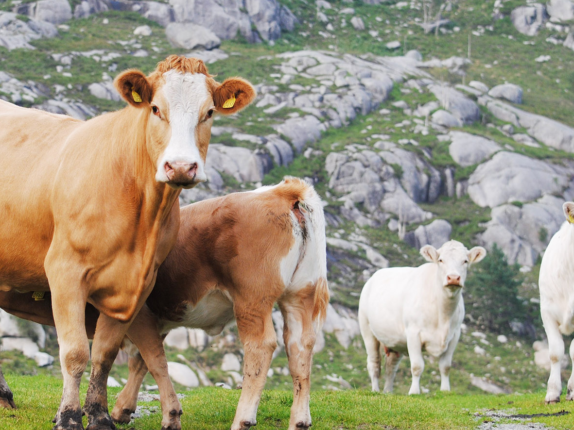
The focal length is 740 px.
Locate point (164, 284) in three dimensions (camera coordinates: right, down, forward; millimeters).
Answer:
(-1490, 842, 8918)

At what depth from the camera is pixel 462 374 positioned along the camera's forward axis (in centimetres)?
4563

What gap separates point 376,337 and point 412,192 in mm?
57869

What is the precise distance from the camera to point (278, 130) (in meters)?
78.8

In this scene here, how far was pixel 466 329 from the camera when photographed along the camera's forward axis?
56.6m

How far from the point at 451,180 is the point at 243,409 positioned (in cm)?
7317

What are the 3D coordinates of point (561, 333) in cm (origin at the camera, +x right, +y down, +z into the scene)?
(514, 223, 1406)

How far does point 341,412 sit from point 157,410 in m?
2.66

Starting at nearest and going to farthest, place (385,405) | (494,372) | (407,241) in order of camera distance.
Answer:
(385,405), (494,372), (407,241)

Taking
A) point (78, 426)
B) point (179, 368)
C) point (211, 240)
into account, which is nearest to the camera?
point (78, 426)

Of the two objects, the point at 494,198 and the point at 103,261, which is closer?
the point at 103,261

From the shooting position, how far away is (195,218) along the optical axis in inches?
355

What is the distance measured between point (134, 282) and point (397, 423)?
458 cm

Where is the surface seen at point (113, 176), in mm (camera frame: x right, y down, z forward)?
(-1824, -402, 7707)

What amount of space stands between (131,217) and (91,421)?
2.28 m

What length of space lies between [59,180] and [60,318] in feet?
4.87

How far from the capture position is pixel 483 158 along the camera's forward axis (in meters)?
80.6

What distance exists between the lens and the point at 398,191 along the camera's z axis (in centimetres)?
7387

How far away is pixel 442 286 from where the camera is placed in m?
17.0

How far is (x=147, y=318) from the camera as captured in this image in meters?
8.94

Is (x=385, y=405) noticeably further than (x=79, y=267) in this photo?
Yes

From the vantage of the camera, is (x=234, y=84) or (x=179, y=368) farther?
(x=179, y=368)

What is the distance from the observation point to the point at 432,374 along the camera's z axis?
152 ft
